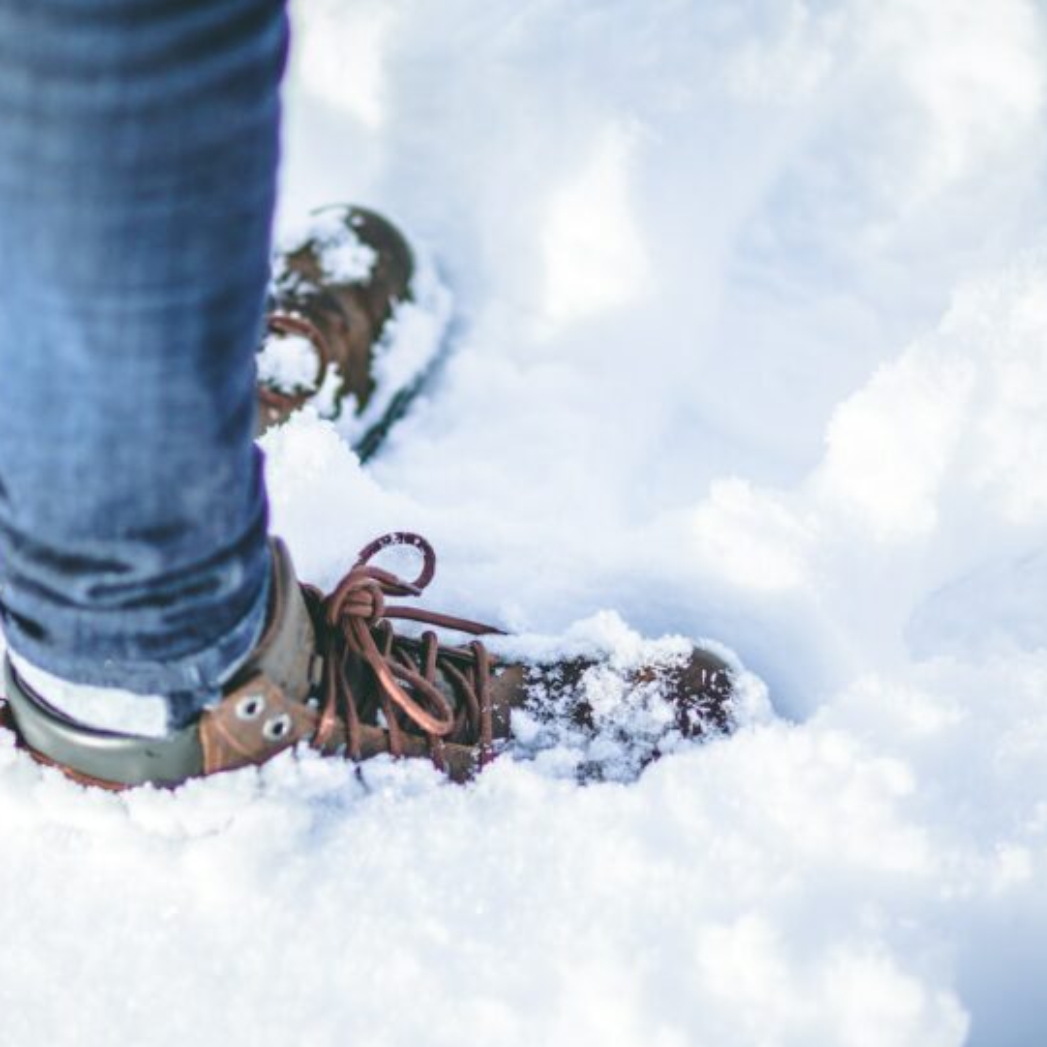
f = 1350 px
(1) From the camera's point of view, is the jean cuff at pixel (155, 674) or the boot lace at pixel (397, 660) farther away?
Solution: boot lace
(2) How far does the camera sit from the brown leather boot at pixel (380, 693) (mm)? Roughly is fine.
Solution: 522
(3) how far the brown leather boot at pixel (380, 693) from the jean cuff at pixel (155, 674)
Answer in mm. Roughly is fine.
Solution: 121
